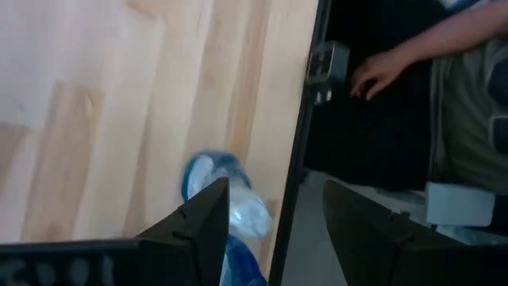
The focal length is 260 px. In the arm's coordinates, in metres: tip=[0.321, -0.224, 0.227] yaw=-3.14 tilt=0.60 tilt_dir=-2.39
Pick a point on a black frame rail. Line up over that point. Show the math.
Black frame rail: at (298, 159)
Where the gripper would land: (181, 167)
Offset right in the image ≈ 0.168 m
Offset up in the image ≈ 0.009 m
Image right, in the arm's axes = (cos(yaw), sin(yaw)) = (cos(-3.14), sin(-3.14)) = (-1.000, -0.002)
Image up, in the arm's axes = (-sin(yaw), cos(yaw)) = (0.002, -1.000)
Move = offset right * image right + offset up * image up = 0.168 * (-1.000, -0.002) + 0.009 * (0.002, -1.000) = (-0.168, -0.009) m
Target = tip + move = (0.321, -0.224) + (-0.168, -0.009) = (0.153, -0.233) m
Length of the move = sqrt((-0.168)^2 + (-0.009)^2) = 0.168 m
Lined up to begin with (within 0.02 m)? 0.168 >= 0.02, so no
